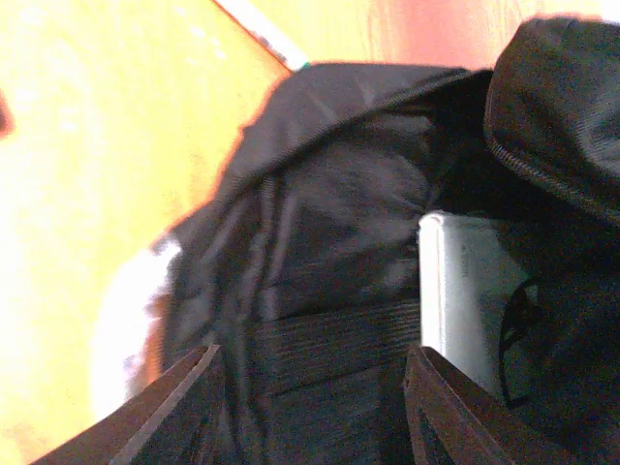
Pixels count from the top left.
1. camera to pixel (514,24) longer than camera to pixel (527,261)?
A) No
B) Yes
B) Yes
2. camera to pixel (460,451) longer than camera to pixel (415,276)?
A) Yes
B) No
B) No
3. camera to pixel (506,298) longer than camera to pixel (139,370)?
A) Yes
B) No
A) Yes
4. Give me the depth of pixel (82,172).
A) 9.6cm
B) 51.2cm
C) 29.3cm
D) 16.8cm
D) 16.8cm
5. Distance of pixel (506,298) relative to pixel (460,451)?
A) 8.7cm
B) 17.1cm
B) 17.1cm
